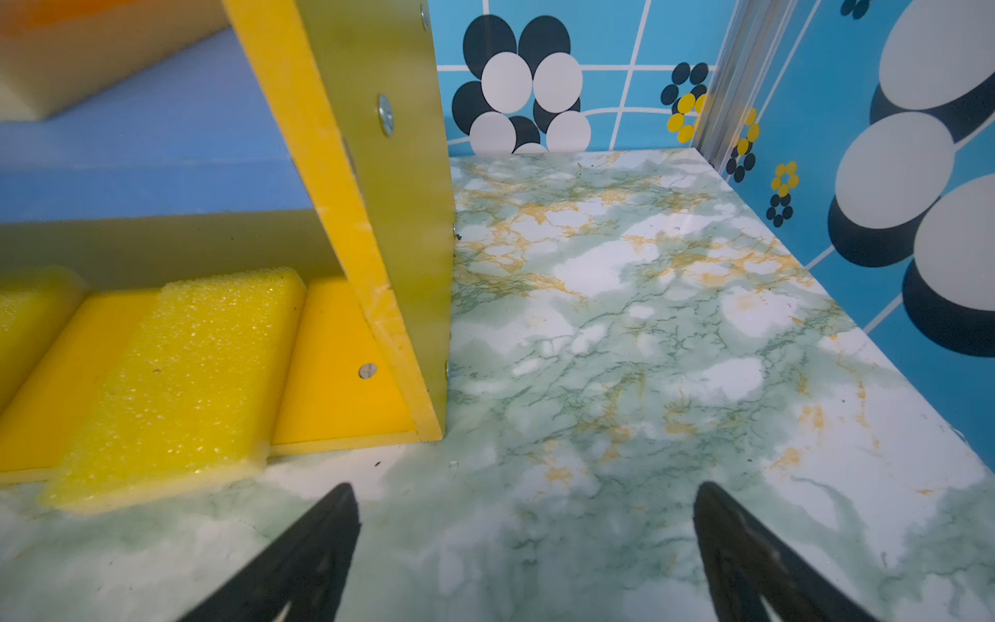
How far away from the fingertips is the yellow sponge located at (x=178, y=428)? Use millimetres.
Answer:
158 millimeters.
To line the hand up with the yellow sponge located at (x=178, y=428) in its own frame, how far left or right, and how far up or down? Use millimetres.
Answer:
Left: 148 millimeters, down: 25 millimeters.
